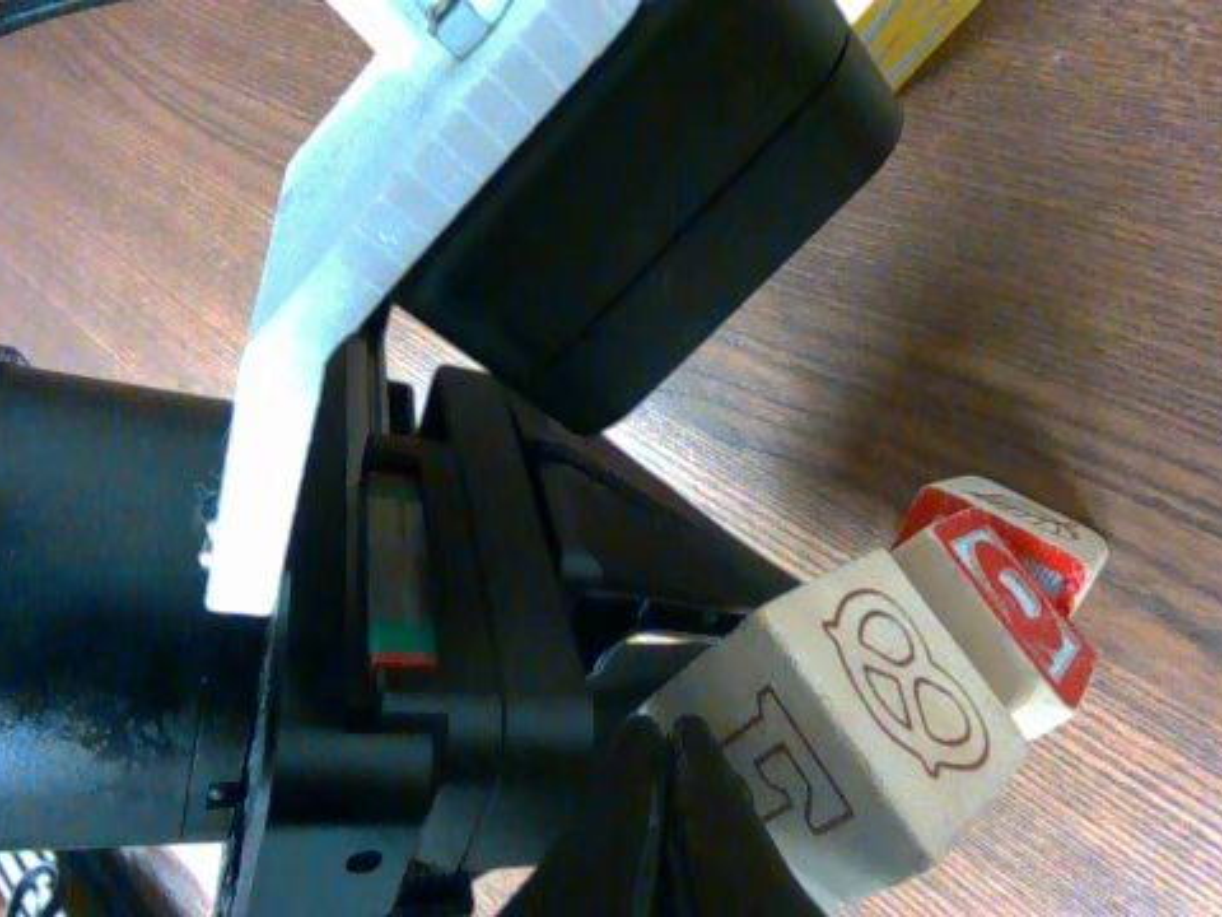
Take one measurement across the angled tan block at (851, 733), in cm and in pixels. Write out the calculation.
Actual span ≈ 3.0 cm
Edge pixels: (755, 617), (945, 846)
Span in the image = √((945 - 755)² + (846 - 617)²) = 298 px
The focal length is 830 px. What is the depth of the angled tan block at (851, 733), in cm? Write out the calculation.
Distance from the camera = focal length × actual span / span in the image = 830 × 3.0 / 298 = 8.4 cm
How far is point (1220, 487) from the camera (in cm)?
14.4
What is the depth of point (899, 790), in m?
0.086
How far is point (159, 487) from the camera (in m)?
0.094
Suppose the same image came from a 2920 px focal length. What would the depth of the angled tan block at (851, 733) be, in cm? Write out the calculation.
Distance from the camera = focal length × actual span / span in the image = 2920 × 3.0 / 298 = 29.4 cm
